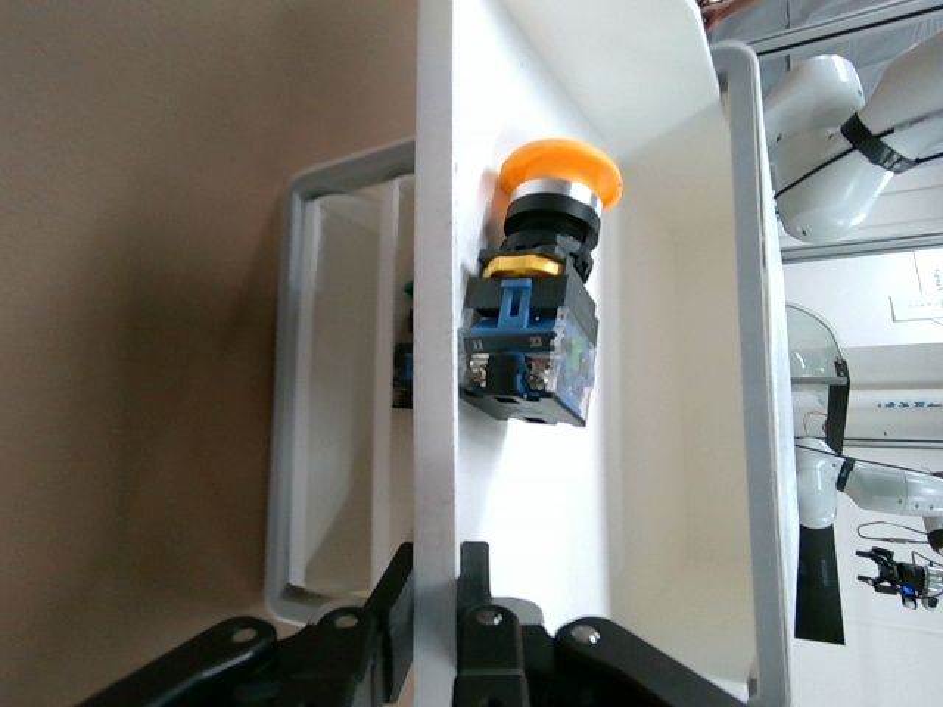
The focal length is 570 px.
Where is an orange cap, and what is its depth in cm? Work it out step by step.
Position in the image: (570, 161)
Edges: (505, 161), (621, 179)
Span in pixels = √((621 - 505)² + (179 - 161)²) = 117 px
Actual span ≈ 4.2 cm
Distance = focal length × actual span / span in pixels = 570 × 4.2 / 117 = 20.5 cm
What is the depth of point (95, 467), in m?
0.27
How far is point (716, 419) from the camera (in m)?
0.31
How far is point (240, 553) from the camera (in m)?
0.34
